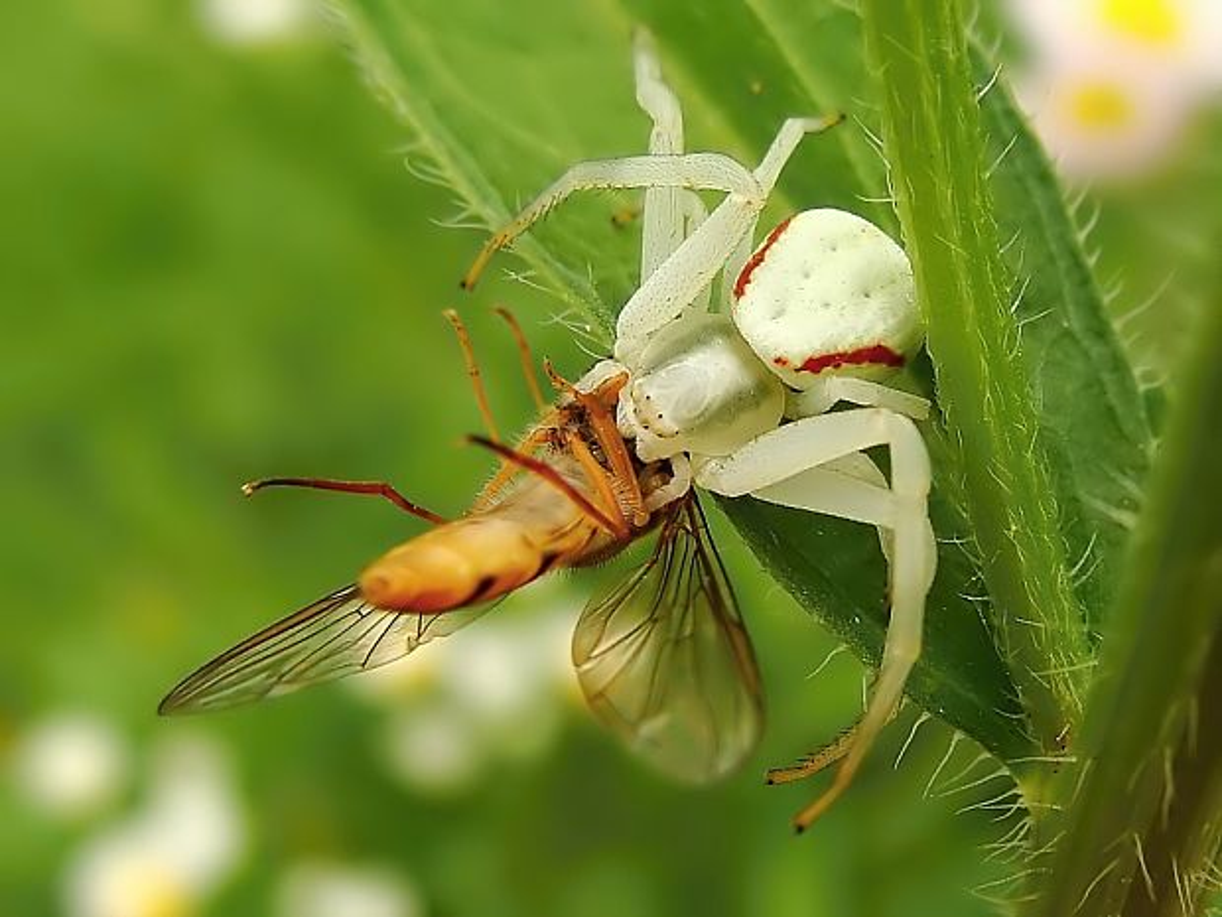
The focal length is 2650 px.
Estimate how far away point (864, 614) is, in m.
0.057
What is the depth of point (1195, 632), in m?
0.044
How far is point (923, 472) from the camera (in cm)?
5.9
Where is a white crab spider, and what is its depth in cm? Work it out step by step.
Location: (767, 359)
Endpoints: (637, 40), (897, 703)
Apparent span = sqrt((897 - 637)**2 + (703 - 40)**2) = 712 px
True span ~ 1.8 cm
Depth = focal length * true span / apparent span = 2650 * 1.8 / 712 = 6.7 cm
